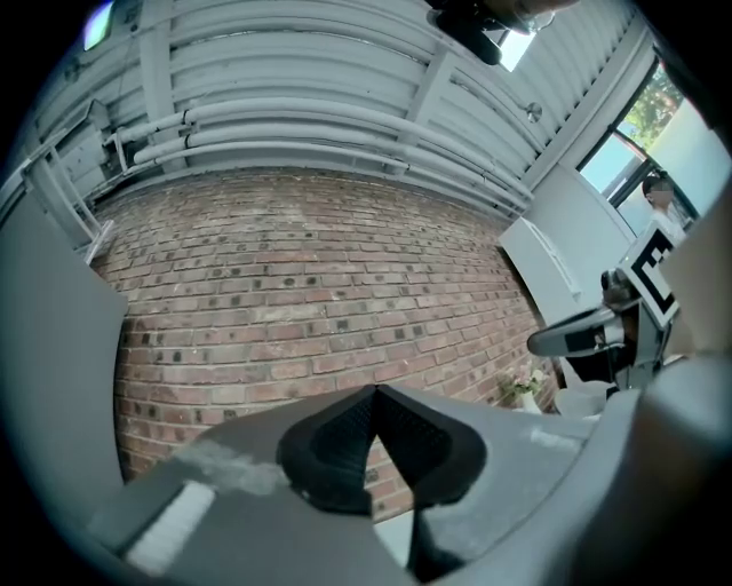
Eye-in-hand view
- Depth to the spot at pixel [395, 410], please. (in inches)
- 3.3 inches
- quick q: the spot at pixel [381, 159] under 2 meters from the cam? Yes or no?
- yes
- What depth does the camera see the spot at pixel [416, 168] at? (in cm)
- 112.0 centimeters
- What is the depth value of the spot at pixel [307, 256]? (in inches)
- 25.1 inches
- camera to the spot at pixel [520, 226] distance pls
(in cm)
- 95.6 centimeters
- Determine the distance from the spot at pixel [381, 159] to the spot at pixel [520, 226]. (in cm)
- 109.9 centimeters
